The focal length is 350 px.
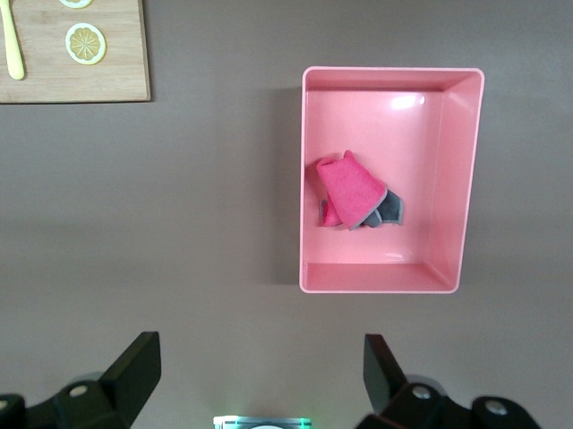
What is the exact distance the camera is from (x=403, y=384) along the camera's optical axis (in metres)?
0.113

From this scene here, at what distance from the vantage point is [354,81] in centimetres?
52.1

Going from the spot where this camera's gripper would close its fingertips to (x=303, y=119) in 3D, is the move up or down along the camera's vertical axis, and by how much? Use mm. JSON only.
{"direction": "up", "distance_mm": 190}

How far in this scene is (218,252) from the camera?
2.006 feet

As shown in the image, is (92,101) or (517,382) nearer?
(92,101)

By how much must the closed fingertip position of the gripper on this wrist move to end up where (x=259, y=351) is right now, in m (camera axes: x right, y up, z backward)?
(-0.045, -0.198, -0.491)

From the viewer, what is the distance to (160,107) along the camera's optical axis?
21.96 inches

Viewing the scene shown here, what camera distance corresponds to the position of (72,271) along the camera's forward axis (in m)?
0.619

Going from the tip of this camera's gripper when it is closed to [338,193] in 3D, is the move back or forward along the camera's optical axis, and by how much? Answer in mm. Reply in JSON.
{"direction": "forward", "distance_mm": 365}

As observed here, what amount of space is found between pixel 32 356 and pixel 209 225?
0.439 metres

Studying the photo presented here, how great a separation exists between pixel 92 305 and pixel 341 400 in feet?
1.669

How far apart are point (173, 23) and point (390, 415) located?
59.7cm

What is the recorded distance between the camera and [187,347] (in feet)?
2.142

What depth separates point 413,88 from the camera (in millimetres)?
549

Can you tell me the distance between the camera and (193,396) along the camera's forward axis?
26.68 inches

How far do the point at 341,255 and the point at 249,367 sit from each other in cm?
28.4

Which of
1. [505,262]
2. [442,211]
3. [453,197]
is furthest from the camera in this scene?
[505,262]

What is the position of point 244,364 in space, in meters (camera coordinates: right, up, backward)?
(-0.084, -0.284, -0.661)

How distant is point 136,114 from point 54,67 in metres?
0.137

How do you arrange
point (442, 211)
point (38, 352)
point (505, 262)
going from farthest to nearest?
point (38, 352) → point (505, 262) → point (442, 211)

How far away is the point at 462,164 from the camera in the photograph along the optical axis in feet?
1.655

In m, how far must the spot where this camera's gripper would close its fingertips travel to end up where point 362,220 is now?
0.402

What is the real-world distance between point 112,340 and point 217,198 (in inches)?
13.52

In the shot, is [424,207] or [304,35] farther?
[424,207]

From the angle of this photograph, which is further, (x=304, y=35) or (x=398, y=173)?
(x=398, y=173)

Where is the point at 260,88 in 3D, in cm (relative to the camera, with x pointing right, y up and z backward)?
(-4.4, 20.3, -55.1)

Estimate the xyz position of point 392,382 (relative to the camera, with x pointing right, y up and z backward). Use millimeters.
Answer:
(34, -55, -114)
